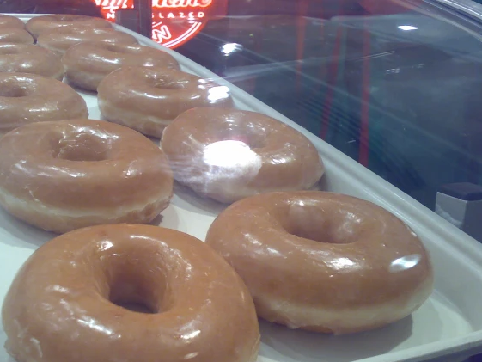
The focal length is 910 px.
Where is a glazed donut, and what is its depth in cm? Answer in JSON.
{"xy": [120, 338], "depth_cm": 32.0}
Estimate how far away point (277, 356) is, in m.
0.351
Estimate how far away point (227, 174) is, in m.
0.436
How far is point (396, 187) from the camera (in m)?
0.432
